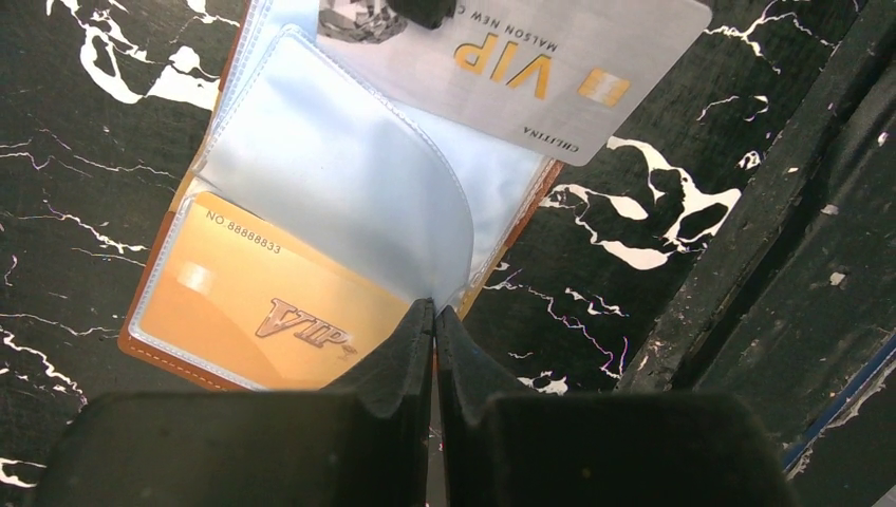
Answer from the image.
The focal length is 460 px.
From the end effector fingertips to the whitish credit card located at (x=536, y=69) it is 0.079 m.
Relative to the end effector, the gold card located at (x=253, y=308) falls on the left.
